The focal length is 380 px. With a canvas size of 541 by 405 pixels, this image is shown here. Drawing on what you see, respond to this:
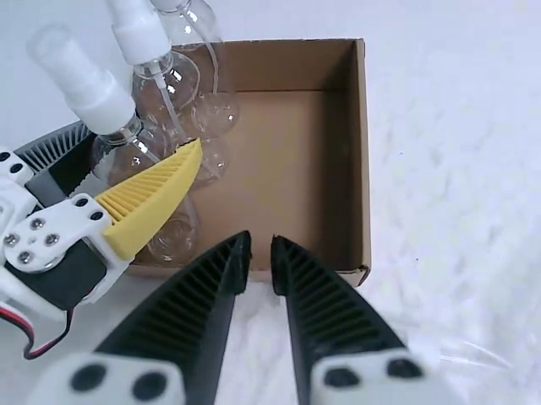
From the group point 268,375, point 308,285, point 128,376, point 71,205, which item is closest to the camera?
point 128,376

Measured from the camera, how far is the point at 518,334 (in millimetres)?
232

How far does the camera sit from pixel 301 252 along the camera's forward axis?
12.6cm

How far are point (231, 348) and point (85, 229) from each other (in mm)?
128

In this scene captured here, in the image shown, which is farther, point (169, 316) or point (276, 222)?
point (276, 222)

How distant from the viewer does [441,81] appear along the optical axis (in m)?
0.314

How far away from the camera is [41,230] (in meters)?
0.154

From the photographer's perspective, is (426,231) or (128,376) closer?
(128,376)

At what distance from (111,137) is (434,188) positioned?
215 mm

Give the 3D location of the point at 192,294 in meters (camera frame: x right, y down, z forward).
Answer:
(-0.023, 0.025, 0.104)

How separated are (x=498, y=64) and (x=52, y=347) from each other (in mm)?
399

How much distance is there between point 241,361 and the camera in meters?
0.239

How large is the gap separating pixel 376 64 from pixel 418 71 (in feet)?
0.115

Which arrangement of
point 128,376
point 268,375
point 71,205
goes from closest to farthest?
point 128,376
point 71,205
point 268,375

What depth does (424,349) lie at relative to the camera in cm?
22.9

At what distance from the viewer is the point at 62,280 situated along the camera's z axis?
15.6cm

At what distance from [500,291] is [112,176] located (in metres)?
0.242

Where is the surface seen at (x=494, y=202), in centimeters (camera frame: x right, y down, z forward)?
(15.1, 0.0, 26.8)

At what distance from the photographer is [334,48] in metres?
0.278

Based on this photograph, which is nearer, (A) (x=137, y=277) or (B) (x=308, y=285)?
(B) (x=308, y=285)

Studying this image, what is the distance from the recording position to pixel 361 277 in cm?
21.6

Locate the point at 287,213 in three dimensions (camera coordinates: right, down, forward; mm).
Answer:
(7, 8, 279)

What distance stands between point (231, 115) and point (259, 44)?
60 mm
